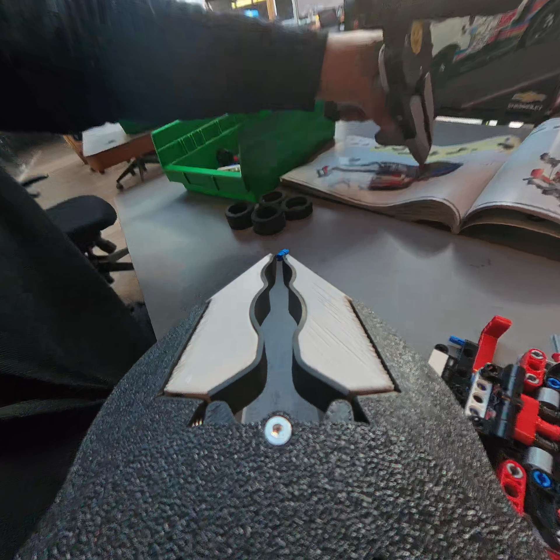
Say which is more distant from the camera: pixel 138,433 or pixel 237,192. pixel 237,192
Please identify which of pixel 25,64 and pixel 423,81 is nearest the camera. pixel 25,64
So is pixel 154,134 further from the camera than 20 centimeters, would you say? yep
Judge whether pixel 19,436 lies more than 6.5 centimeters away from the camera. yep
